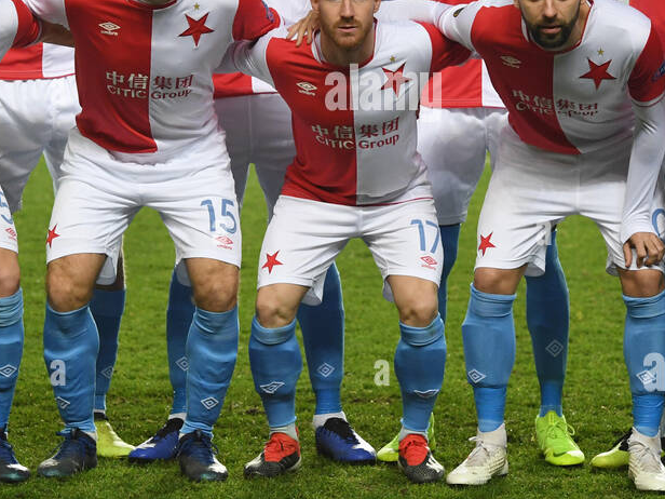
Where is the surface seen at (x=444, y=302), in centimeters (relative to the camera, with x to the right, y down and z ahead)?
(47, 23, 668)

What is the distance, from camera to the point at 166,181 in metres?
5.09

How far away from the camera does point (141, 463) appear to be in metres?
5.28

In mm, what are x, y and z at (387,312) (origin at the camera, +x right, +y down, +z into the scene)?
(260, 300, 7536)

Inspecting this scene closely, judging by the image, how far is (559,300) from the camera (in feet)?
18.1

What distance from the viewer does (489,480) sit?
16.7 ft

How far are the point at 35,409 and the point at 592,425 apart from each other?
80.7 inches

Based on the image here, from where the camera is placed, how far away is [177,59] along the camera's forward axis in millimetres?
5009

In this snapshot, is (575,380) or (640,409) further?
(575,380)

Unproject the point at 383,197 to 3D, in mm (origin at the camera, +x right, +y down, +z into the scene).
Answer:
(167, -171, 5142)

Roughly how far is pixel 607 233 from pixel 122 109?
1621mm

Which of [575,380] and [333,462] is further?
[575,380]

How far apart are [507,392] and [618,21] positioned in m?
1.85

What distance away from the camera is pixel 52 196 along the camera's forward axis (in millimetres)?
10549

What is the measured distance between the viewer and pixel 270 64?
5024 millimetres

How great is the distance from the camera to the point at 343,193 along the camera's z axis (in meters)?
5.12

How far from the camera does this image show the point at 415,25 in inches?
200

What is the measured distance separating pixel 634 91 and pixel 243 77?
4.41ft

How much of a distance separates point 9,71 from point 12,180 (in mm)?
391

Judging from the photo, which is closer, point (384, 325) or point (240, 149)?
point (240, 149)

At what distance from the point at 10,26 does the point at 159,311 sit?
112 inches
